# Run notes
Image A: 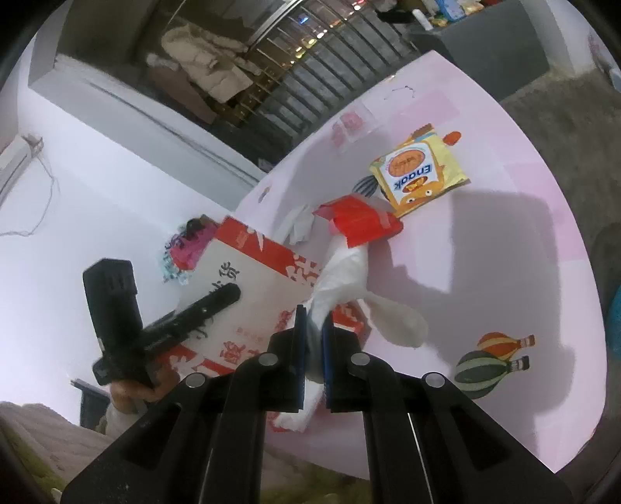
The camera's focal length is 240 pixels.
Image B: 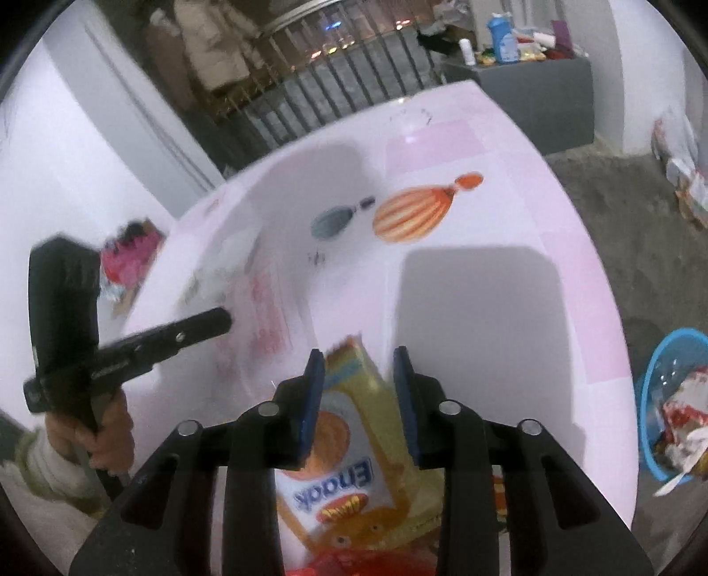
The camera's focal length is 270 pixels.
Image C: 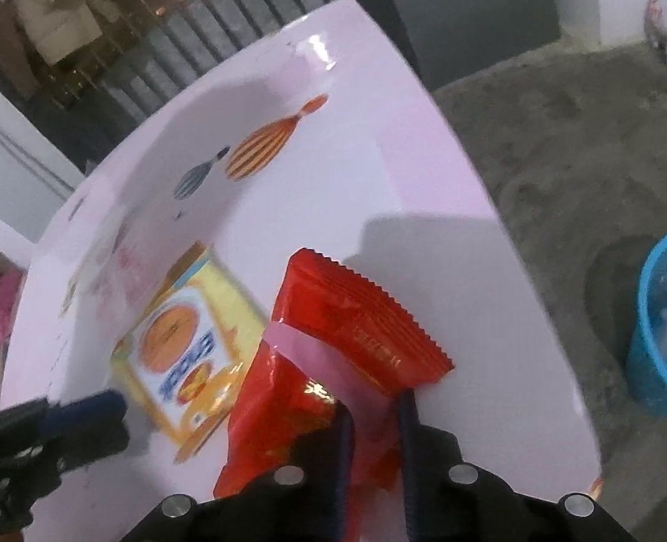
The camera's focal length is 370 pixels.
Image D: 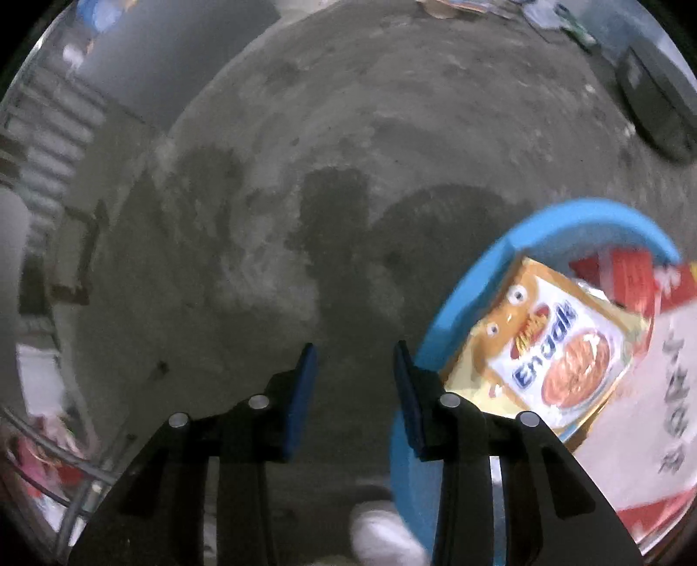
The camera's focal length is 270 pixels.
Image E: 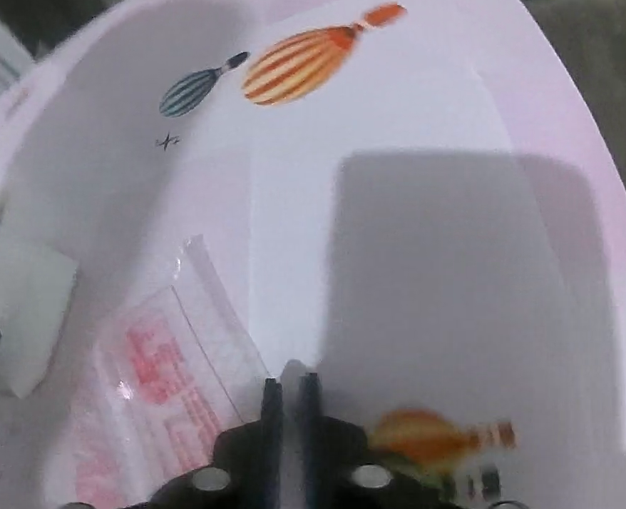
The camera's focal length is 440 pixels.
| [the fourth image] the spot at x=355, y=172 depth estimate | 38.3 cm |
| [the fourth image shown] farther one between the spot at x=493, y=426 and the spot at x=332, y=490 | The spot at x=332, y=490 |
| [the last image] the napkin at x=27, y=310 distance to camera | 21.0 cm |
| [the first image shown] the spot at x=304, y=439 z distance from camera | 20.2 cm |
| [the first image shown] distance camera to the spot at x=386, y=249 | 24.2 cm |
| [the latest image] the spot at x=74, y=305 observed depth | 19.4 cm |
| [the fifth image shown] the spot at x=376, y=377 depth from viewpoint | 12.6 cm |
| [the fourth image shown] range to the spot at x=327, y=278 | 37.1 cm |
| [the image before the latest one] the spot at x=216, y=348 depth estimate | 39.0 cm |
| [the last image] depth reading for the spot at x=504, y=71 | 16.7 cm |
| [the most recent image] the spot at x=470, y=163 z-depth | 15.1 cm |
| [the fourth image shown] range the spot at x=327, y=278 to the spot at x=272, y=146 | 27.4 cm |
